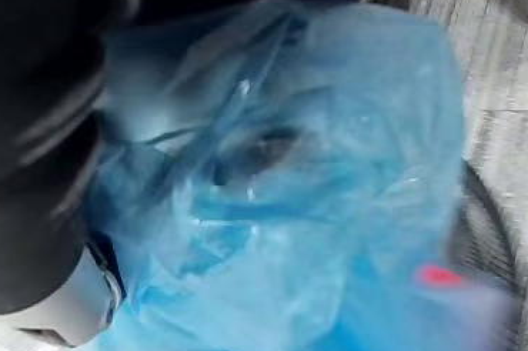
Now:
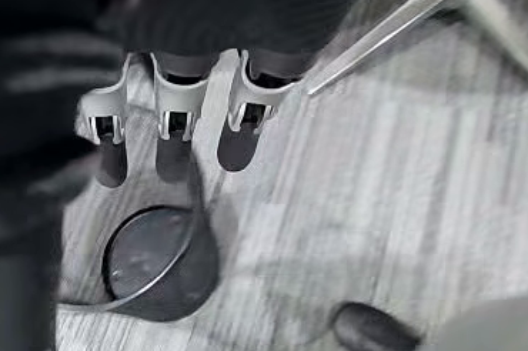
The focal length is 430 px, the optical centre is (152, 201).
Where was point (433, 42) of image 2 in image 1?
out of view
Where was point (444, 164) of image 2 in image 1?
out of view
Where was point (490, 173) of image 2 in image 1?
out of view
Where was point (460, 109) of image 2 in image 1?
out of view
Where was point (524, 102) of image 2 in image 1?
out of view
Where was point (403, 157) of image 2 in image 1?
out of view
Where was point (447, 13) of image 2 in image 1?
out of view
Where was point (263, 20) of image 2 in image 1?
on the gripper
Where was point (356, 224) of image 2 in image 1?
out of view
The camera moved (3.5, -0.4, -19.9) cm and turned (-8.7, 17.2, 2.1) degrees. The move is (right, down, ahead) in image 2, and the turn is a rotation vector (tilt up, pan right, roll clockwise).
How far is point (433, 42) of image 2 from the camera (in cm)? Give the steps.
Same point in image 1: out of view, so can't triangulate
Depth by eye: about 61.2 cm
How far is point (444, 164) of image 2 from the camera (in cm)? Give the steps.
Same point in image 1: out of view, so can't triangulate
Depth by eye: about 55.4 cm
